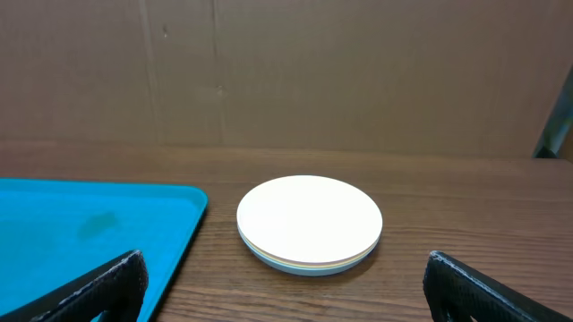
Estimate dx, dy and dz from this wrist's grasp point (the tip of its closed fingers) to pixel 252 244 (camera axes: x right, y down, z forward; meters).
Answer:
(-0.036, 0.061, 0.232)

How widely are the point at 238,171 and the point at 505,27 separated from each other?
0.541 m

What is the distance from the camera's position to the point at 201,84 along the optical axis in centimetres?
59.4

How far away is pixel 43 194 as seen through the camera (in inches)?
17.80

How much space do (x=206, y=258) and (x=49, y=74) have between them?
22.45 inches

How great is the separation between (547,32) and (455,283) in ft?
2.140

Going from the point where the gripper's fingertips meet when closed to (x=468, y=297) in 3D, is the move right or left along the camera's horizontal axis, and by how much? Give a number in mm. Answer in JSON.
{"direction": "right", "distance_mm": 47}

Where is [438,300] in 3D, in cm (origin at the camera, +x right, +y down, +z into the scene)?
(4.6, 4.2, 8.7)

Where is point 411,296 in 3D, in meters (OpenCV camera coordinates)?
(0.131, 0.140, 0.296)

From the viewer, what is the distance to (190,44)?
563 mm

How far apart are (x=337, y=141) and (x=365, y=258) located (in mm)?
318

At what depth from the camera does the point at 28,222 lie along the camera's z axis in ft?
1.286

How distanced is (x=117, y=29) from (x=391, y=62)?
1.747 feet

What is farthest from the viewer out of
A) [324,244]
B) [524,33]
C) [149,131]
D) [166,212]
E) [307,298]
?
[149,131]

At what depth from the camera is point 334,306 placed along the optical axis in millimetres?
285

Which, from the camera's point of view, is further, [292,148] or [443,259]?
[292,148]

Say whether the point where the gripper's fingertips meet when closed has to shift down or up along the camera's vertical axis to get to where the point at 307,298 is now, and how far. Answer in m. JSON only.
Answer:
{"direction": "down", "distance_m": 0.106}

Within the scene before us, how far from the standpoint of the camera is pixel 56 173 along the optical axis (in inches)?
20.55

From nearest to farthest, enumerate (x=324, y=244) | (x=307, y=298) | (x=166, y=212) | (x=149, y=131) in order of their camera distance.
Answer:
(x=307, y=298) < (x=324, y=244) < (x=166, y=212) < (x=149, y=131)

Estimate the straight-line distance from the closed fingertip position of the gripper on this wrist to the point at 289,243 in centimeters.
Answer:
26.7

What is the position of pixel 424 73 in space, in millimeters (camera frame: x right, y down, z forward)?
(269, -165, 551)

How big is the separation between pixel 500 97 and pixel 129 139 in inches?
30.76

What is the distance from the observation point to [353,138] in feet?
2.021

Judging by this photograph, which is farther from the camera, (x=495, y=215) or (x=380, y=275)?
(x=495, y=215)

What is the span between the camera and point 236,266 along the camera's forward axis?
12.98 inches

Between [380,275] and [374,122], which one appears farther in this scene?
[374,122]

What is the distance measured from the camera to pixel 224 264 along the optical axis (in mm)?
334
